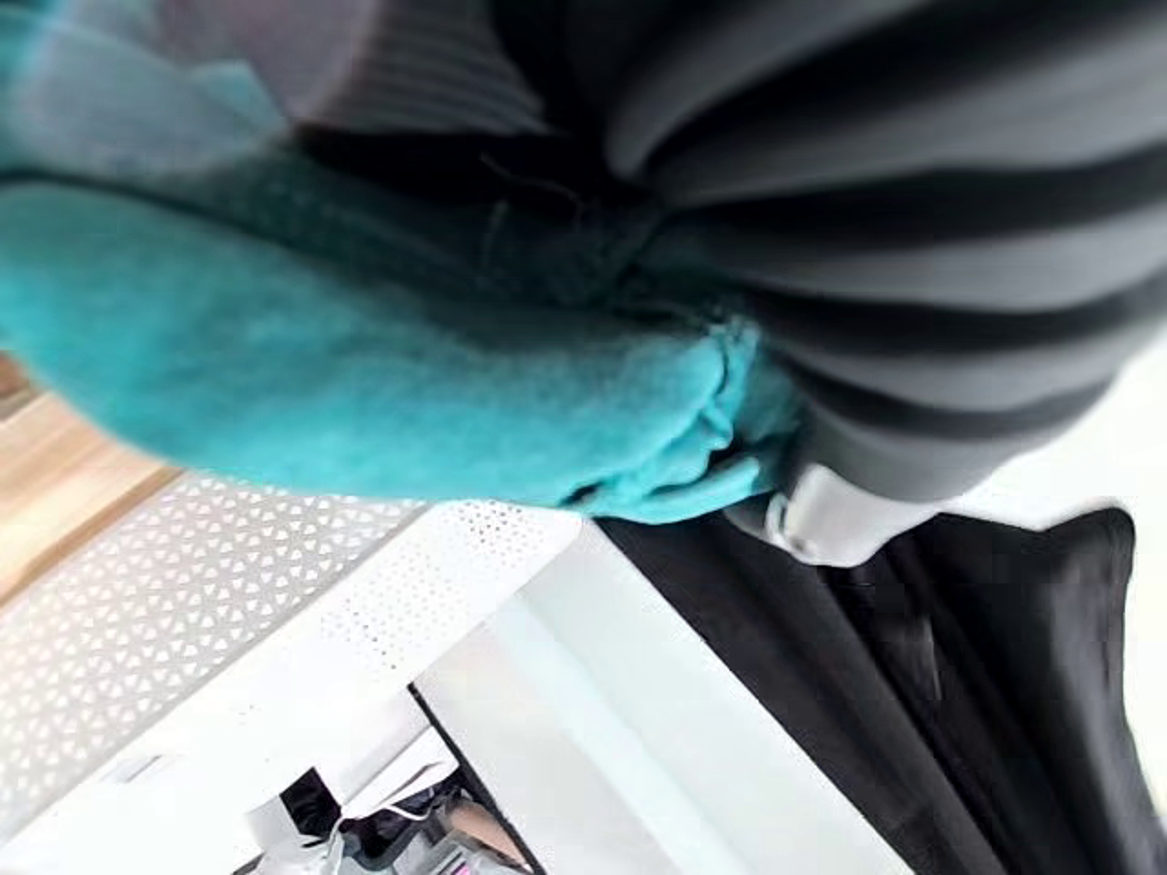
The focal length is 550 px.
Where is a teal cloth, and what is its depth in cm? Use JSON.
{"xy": [261, 318], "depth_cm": 6.2}
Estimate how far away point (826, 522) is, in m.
0.107
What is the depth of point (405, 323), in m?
0.069
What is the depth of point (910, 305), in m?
0.064
